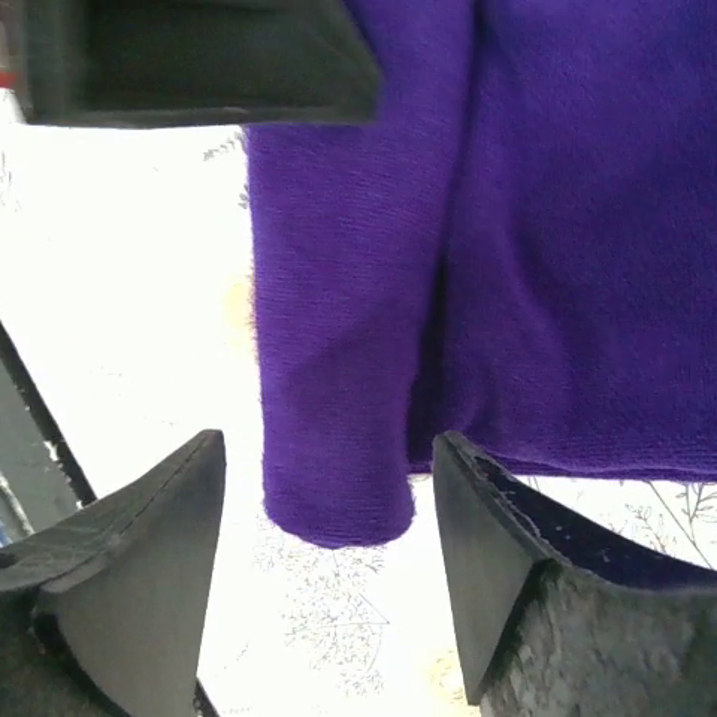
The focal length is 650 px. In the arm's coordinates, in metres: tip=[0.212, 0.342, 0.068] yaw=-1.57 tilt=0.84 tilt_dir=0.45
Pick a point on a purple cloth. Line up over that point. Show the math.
Purple cloth: pixel (608, 268)
Spot straight below the gripper: (369, 419)
Gap right in the image ≈ 0.055 m
Gap up in the image ≈ 0.040 m
Image right, in the arm's axes = (cos(yaw), sin(yaw)) = (cos(-1.57), sin(-1.57)) = (0.001, -1.000)
Image up, in the arm's axes = (-sin(yaw), cos(yaw)) = (1.000, 0.001)
Move = gap right · image right + gap up · image up = 0.055 · (0.001, -1.000) + 0.040 · (1.000, 0.001) = (0.040, -0.055) m
New position = tip + move = (0.212, 0.342) + (0.040, -0.055) = (0.252, 0.287) m
Distance to move = √(0.040² + (-0.055)²) = 0.068 m
Lined up already (within 0.02 m)? 0.068 ≥ 0.02, so no
